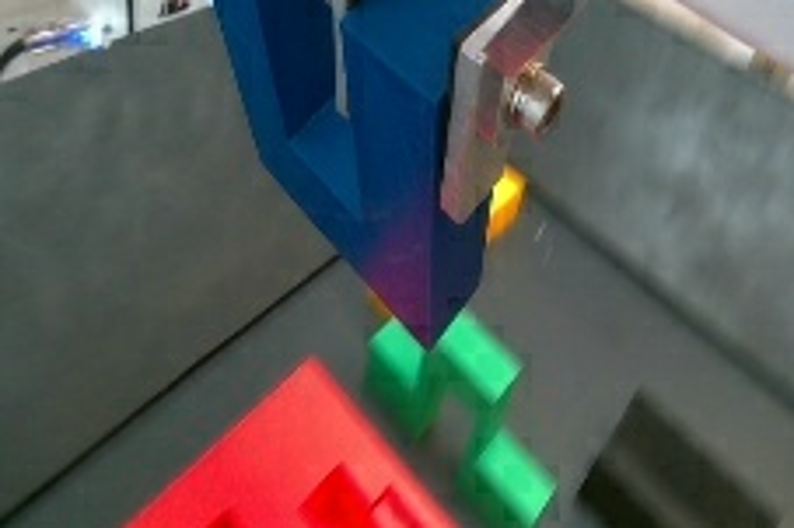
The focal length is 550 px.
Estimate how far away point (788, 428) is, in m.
0.506
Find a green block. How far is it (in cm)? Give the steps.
Position in the image: (505, 484)
Opposite edges: (479, 516), (537, 466)
Size in pixels = √((537 − 479)² + (516 − 466)²) = 77 px
Actual size ≈ 5.3 cm
Distance = focal length × actual size ÷ size in pixels = 550 × 5.3 ÷ 77 = 37.9 cm
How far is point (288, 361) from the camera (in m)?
0.478
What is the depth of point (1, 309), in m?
0.373
